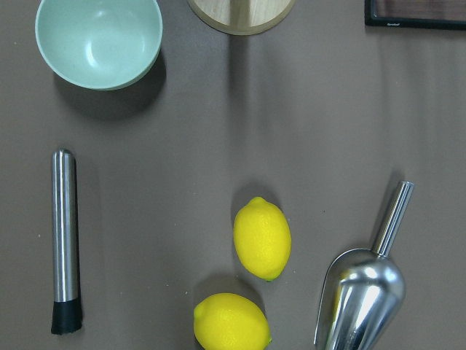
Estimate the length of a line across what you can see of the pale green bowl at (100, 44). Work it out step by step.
Actual size ≈ 12.8 cm
Edges: (38, 44), (160, 44)
Size in pixels = 160 - 38 = 122 px
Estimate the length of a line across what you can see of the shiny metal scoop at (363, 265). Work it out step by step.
Actual size ≈ 7.5 cm
Edges: (334, 261), (399, 271)
Size in pixels = √((399 - 334)² + (271 - 261)²) = 66 px
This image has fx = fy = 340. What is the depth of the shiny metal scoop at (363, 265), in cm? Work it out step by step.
Distance from the camera = focal length × actual size / size in pixels = 340 × 7.5 / 66 = 38.6 cm
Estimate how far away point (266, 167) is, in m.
0.419
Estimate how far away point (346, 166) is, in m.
0.425
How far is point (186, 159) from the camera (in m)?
0.414
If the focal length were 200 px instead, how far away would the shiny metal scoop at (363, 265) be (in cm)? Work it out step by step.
Distance from the camera = focal length × actual size / size in pixels = 200 × 7.5 / 66 = 22.7 cm
